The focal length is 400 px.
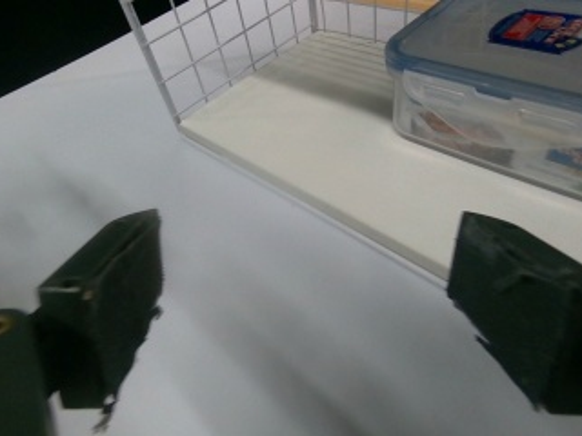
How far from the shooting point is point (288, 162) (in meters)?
0.230

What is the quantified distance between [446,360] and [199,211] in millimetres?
152

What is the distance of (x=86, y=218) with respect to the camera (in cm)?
24.6

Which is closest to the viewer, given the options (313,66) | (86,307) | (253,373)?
(86,307)

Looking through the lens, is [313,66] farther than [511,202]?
Yes

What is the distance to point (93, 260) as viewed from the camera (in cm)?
6.7

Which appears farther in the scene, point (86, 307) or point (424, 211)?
point (424, 211)

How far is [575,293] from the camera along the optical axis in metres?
0.065

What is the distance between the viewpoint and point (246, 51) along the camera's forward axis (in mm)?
372

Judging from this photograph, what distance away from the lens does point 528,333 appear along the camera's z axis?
7.4cm

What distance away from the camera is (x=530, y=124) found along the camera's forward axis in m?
0.168

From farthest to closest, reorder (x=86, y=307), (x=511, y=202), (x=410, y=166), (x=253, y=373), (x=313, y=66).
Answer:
(x=313, y=66) → (x=410, y=166) → (x=511, y=202) → (x=253, y=373) → (x=86, y=307)

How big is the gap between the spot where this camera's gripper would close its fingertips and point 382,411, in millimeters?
81

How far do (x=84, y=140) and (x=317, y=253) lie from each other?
8.86 inches

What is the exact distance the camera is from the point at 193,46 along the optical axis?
1.316 feet

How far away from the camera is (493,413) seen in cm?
14.4

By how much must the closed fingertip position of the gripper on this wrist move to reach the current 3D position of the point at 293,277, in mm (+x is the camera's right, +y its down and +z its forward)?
(-1, 22, 82)

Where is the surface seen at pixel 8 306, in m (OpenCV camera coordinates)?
(-0.156, 0.049, 0.207)

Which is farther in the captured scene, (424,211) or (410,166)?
(410,166)

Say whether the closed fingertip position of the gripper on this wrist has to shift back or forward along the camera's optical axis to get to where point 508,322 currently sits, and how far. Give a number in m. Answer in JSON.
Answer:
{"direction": "back", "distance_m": 0.034}

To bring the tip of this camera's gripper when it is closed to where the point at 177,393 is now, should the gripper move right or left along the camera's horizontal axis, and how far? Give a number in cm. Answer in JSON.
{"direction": "left", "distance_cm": 5.0}

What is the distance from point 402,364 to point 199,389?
0.084 meters

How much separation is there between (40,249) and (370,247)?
0.641 ft

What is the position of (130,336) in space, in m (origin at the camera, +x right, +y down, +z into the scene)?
(-0.031, 0.023, 0.073)

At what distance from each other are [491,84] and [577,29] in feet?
0.166

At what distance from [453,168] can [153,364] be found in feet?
0.571

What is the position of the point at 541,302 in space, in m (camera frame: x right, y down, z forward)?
(0.043, 0.015, 0.070)
